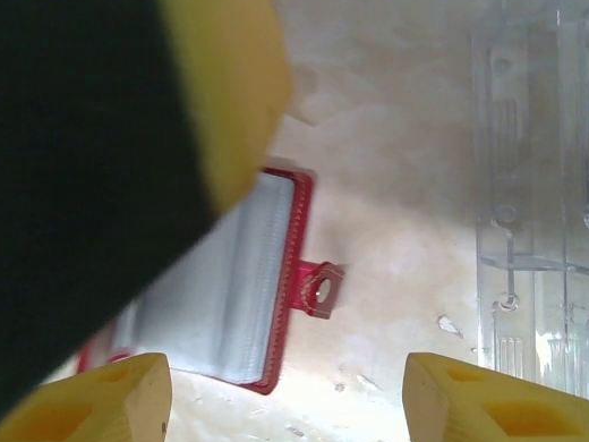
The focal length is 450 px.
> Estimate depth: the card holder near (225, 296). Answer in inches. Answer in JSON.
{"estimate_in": 8.3}
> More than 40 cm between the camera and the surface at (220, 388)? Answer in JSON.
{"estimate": false}
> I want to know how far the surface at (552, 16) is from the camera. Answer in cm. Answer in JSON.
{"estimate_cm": 18.0}
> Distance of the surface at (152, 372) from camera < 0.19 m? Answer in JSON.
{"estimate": true}
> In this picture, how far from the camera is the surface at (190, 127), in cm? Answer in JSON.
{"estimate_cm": 3.8}
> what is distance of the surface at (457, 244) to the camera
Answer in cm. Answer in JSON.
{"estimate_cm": 19.1}
